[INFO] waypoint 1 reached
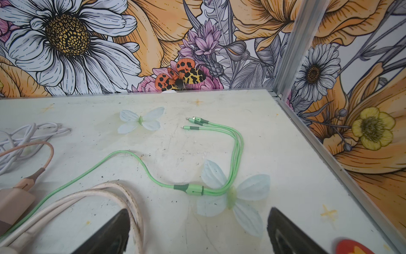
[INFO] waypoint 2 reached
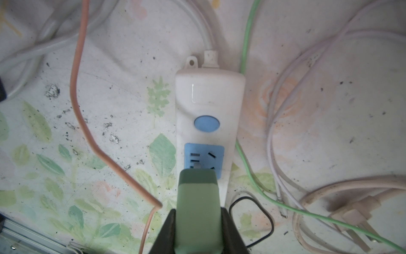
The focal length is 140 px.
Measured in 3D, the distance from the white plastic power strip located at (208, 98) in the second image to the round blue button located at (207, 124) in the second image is 1.9 centimeters.
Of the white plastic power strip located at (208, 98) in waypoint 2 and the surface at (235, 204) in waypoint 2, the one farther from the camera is the surface at (235, 204) in waypoint 2.
